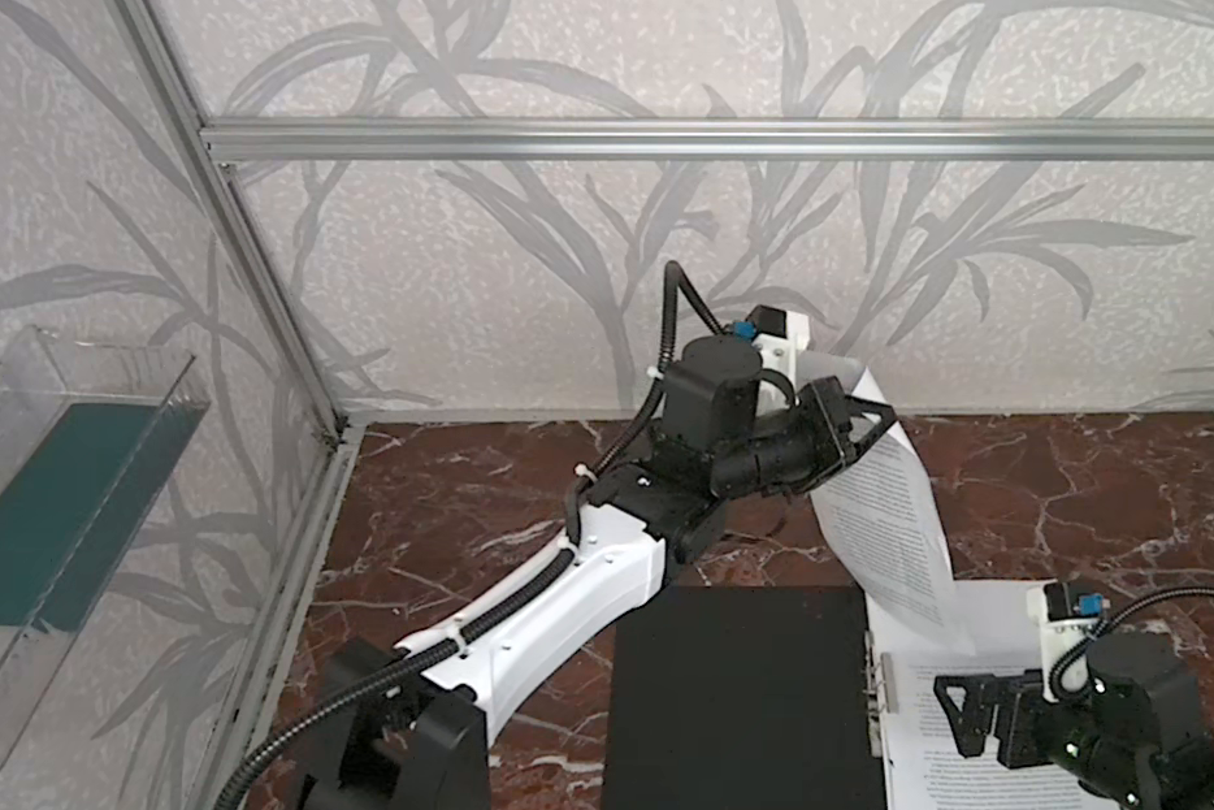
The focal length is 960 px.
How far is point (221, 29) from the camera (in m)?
0.889
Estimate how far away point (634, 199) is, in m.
1.043
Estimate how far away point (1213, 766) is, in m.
0.642
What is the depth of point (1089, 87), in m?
0.955
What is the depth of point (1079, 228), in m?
1.076
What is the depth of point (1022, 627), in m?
1.037
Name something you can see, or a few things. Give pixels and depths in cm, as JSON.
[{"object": "teal folder", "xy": [794, 772], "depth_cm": 93.0}]
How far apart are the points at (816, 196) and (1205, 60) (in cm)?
39.9
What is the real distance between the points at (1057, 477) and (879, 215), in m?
0.393
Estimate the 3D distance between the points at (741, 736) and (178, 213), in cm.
77.2
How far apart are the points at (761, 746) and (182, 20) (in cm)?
87.6
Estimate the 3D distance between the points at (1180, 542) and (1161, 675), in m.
0.567
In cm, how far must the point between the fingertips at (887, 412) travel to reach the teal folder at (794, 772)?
36.7
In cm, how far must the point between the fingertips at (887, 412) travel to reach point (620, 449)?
24.5
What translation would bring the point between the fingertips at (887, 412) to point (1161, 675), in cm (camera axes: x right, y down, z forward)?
14.7, 18.7, -19.4
